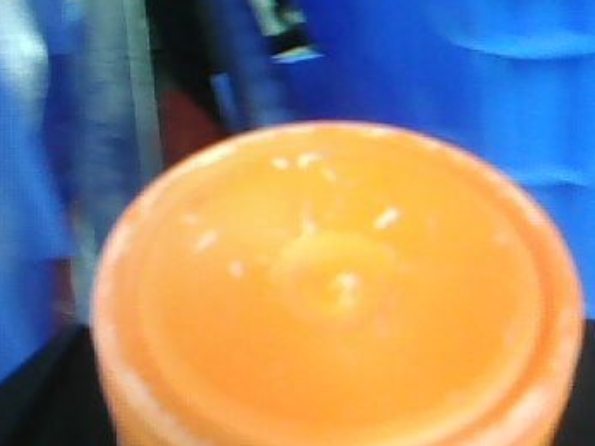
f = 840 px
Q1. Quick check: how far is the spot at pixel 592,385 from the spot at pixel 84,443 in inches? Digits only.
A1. 2.1

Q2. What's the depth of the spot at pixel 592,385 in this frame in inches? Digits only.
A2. 3.6

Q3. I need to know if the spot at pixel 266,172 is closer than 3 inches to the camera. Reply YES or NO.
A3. NO.

